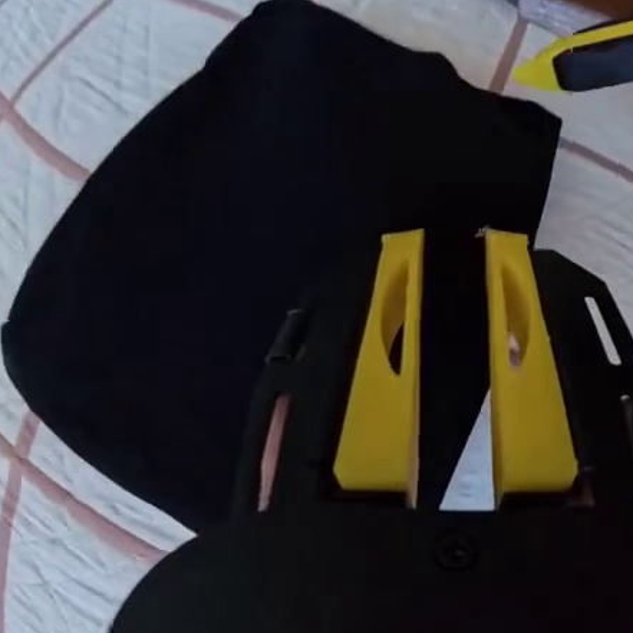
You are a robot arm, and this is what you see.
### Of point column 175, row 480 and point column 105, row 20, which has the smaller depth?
Point column 175, row 480

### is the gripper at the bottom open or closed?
open

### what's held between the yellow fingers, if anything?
nothing

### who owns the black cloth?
can't tell from the photo

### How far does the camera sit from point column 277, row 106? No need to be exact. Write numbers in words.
Two hundred forty-three millimetres

